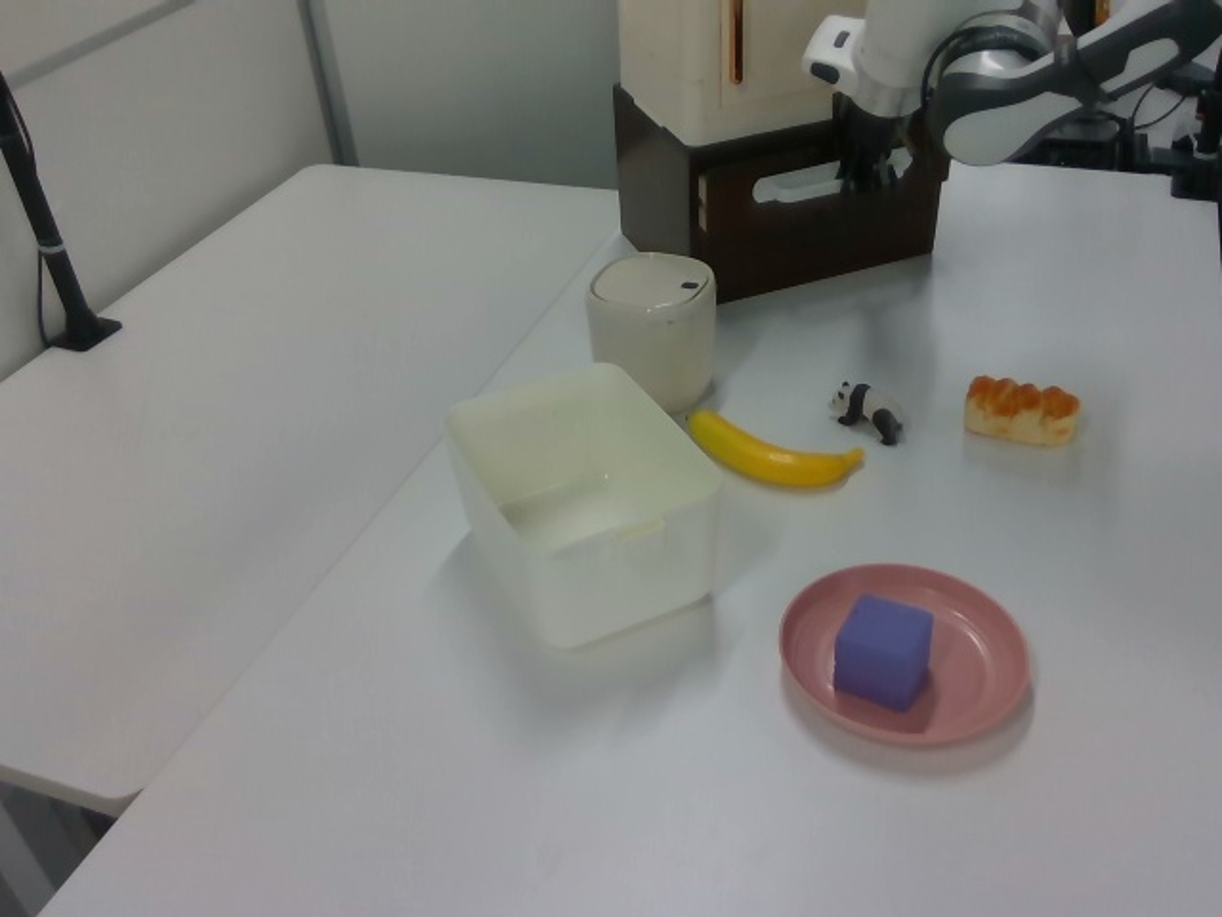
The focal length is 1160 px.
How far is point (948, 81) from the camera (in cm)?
105.5
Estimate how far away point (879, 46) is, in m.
1.10
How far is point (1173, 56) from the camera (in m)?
0.94
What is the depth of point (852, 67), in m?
1.16
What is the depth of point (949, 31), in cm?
107.6
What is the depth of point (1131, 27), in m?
0.93
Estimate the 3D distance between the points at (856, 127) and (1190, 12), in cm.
37.0
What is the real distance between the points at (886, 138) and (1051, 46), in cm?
20.4
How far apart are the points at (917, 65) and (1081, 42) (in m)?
0.18
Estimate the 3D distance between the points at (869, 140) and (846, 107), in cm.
4.2
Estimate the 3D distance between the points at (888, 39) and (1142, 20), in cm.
23.3
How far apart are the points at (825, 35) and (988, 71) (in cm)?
21.2
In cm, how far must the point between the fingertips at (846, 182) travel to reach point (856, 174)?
5.4
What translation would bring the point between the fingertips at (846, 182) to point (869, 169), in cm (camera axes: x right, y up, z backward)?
1.5, 0.2, 5.5
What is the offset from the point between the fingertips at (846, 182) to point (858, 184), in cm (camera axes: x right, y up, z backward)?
0.0, -1.7, 6.2
